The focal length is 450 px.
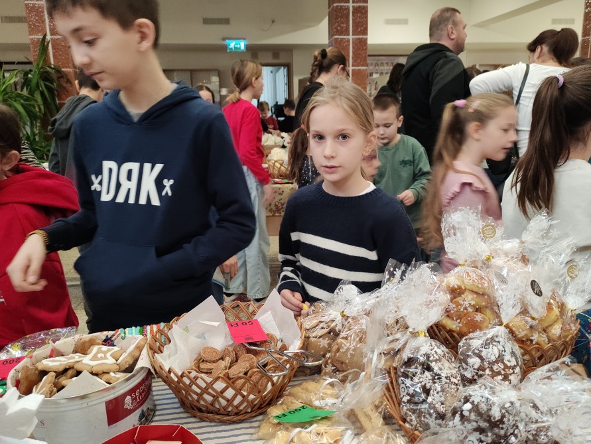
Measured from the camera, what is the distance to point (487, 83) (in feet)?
9.01

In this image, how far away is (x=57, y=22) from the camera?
1.07 metres

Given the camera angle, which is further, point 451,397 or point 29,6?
point 29,6

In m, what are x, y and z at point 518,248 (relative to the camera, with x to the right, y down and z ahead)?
(0.55, 0.07, 1.10)

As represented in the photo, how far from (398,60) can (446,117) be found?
1122 cm

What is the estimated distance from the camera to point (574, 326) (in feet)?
3.14

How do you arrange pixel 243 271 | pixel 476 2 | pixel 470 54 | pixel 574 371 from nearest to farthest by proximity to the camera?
1. pixel 574 371
2. pixel 243 271
3. pixel 476 2
4. pixel 470 54

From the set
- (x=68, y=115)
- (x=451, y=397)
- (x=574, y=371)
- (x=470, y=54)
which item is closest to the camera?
(x=451, y=397)

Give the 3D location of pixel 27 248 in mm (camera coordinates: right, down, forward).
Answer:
(-685, 68, 1178)

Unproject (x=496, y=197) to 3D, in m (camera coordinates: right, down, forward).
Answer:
(0.94, -0.11, 2.09)

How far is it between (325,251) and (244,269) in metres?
2.34

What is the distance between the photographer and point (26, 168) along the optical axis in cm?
164

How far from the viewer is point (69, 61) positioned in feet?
15.9

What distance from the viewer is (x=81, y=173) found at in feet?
4.57

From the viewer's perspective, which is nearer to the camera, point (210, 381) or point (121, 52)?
point (210, 381)

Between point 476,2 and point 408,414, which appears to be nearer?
point 408,414

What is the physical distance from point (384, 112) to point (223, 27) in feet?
28.3

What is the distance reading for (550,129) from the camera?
1570 mm

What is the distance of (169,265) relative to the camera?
1205 millimetres

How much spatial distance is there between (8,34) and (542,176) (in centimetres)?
1132

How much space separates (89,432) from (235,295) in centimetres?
304

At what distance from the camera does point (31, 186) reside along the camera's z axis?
5.17 feet

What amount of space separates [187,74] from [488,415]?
39.5 ft
